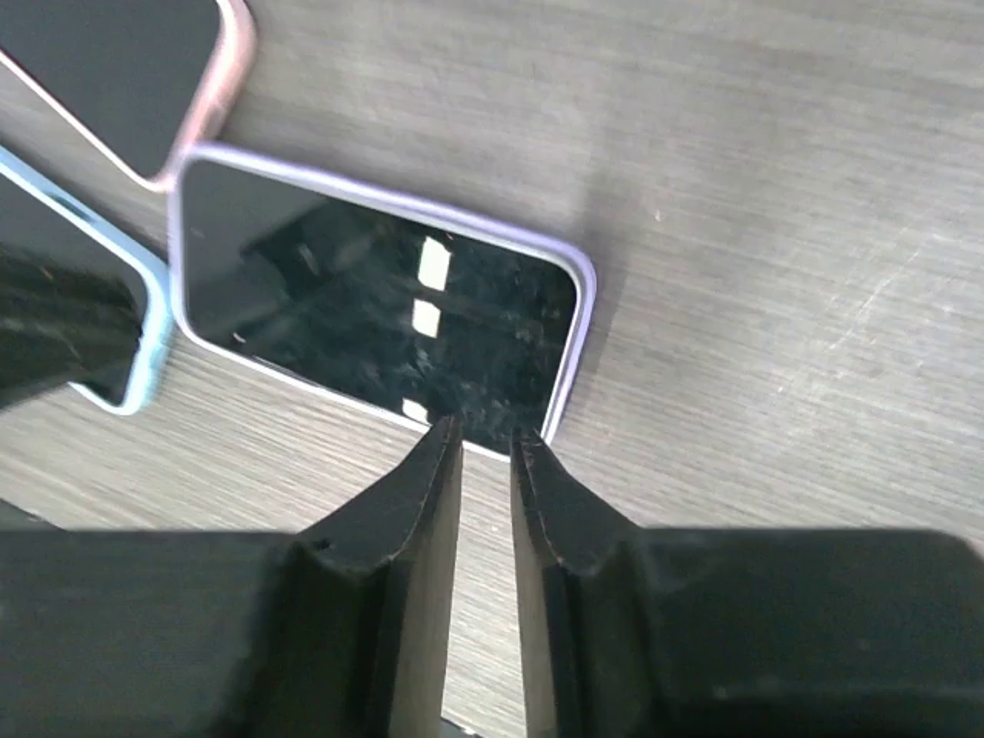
Operator: Where is the blue-rimmed phone @ (46, 223) relative to the pink-cased phone @ (231, 60) in the image, left or right?
Robot: left
Operator: Down or up in the picture: which way must the pink-cased phone @ (231, 60) go to end up at the blue-rimmed phone @ (46, 223)?
Robot: down
